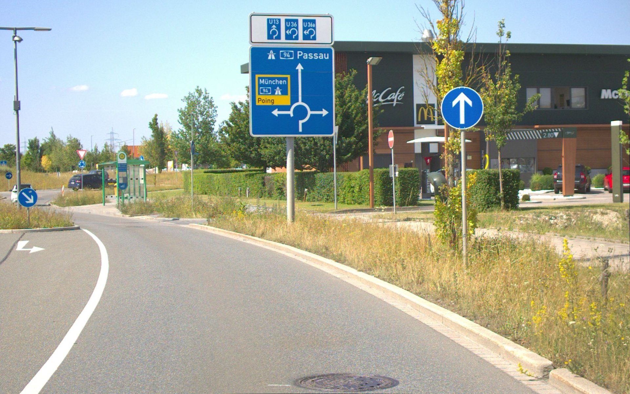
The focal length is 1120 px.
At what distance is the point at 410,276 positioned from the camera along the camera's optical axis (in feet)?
50.9

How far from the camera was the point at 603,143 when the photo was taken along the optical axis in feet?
251

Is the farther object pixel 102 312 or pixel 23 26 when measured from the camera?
pixel 23 26

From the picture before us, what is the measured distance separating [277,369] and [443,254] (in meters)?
8.01

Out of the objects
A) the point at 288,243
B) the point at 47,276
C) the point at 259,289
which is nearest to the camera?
the point at 259,289

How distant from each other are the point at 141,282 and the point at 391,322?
5.93 metres

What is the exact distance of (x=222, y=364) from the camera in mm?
9232

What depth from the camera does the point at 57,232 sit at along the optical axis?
31.6 m

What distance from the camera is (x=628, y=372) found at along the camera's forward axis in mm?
7568

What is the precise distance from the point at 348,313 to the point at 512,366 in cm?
371

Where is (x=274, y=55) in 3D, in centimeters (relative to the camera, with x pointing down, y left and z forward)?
(-391, 112, 3231)

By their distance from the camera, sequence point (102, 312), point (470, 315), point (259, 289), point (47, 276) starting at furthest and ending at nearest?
point (47, 276), point (259, 289), point (102, 312), point (470, 315)

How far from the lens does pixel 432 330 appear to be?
443 inches

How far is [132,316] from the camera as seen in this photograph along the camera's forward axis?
12552mm

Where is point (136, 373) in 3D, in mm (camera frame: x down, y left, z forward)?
(1410, 1385, 8858)

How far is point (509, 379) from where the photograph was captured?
8.50 metres

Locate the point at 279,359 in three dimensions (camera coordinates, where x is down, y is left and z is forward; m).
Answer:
(1.38, 0.28, 9.42)

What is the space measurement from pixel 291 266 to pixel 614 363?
39.1 ft

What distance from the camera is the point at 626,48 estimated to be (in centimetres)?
7491

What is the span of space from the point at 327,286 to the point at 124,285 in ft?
9.73

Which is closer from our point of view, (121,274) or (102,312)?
(102,312)

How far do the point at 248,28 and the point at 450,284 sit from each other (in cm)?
2014

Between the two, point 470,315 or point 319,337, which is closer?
point 319,337
